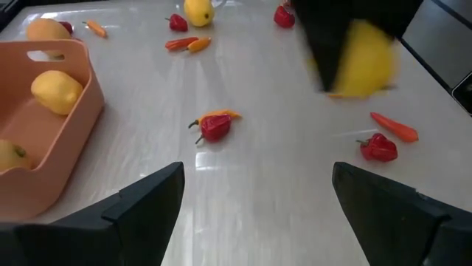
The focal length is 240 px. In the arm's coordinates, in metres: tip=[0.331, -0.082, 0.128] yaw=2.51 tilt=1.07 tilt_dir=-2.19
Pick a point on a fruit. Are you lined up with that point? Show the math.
Fruit: at (56, 89)
Where the gripper would land, going straight down: (253, 255)
Gap right in the picture ≈ -0.229 m
Gap up in the picture ≈ 0.169 m
Picture right, in the arm's axes = (cos(yaw), sin(yaw)) = (cos(2.51), sin(2.51)) = (-0.807, 0.590)
Picture up, in the arm's axes = (-sin(yaw), cos(yaw)) = (-0.590, -0.807)
Move = gap right × picture right + gap up × picture up = -0.229 × (-0.807, 0.590) + 0.169 × (-0.590, -0.807) = (0.085, -0.271) m
Goal = tip + move = (0.331, -0.082) + (0.085, -0.271) = (0.416, -0.353) m
Length of the move = √(0.085² + (-0.271)²) = 0.284 m
Lined up (within 0.02 m)? 0.284 ≥ 0.02, so no
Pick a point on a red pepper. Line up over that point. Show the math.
Red pepper: at (377, 147)
Where the gripper would land, going straight down: (253, 255)
Gap right in the picture ≈ 0.129 m
Gap up in the picture ≈ 0.092 m
Picture right, in the arm's axes = (cos(yaw), sin(yaw)) = (cos(2.51), sin(2.51)) = (-0.807, 0.590)
Picture up, in the arm's axes = (-sin(yaw), cos(yaw)) = (-0.590, -0.807)
Move = gap right × picture right + gap up × picture up = 0.129 × (-0.807, 0.590) + 0.092 × (-0.590, -0.807) = (-0.158, 0.002) m
Goal = tip + move = (0.331, -0.082) + (-0.158, 0.002) = (0.173, -0.080) m
Length of the move = √((-0.158)² + 0.002²) = 0.158 m
Lined up before moving (within 0.02 m)? 0.158 ≥ 0.02, so no
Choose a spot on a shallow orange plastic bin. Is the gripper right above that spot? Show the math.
Shallow orange plastic bin: at (26, 196)
Where the gripper would land, going straight down: (253, 255)
Gap right in the picture ≈ -0.197 m
Gap up in the picture ≈ 0.038 m
Picture right, in the arm's axes = (cos(yaw), sin(yaw)) = (cos(2.51), sin(2.51)) = (-0.807, 0.590)
Picture up, in the arm's axes = (-sin(yaw), cos(yaw)) = (-0.590, -0.807)
Move = gap right × picture right + gap up × picture up = -0.197 × (-0.807, 0.590) + 0.038 × (-0.590, -0.807) = (0.137, -0.147) m
Goal = tip + move = (0.331, -0.082) + (0.137, -0.147) = (0.468, -0.229) m
Length of the move = √(0.137² + (-0.147)²) = 0.201 m
Lined up (within 0.02 m)? 0.201 ≥ 0.02, so no
